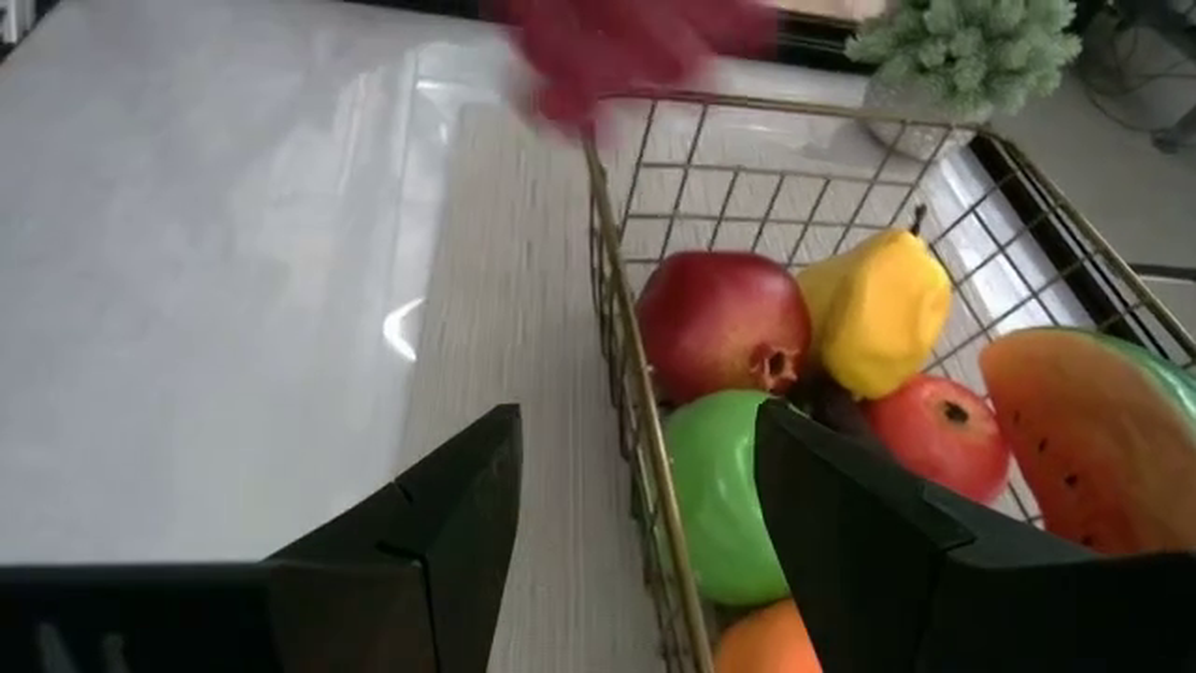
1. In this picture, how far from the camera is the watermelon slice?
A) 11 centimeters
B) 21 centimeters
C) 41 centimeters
B)
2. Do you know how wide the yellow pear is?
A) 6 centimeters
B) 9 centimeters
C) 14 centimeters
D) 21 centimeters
A)
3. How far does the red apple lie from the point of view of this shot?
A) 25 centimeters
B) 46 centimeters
A)
